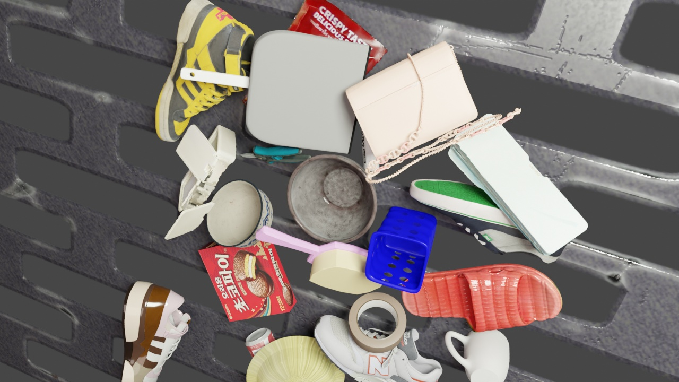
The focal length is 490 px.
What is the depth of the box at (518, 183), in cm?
64.7
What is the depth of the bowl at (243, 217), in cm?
82.9
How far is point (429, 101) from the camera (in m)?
0.566
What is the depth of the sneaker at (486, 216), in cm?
70.9
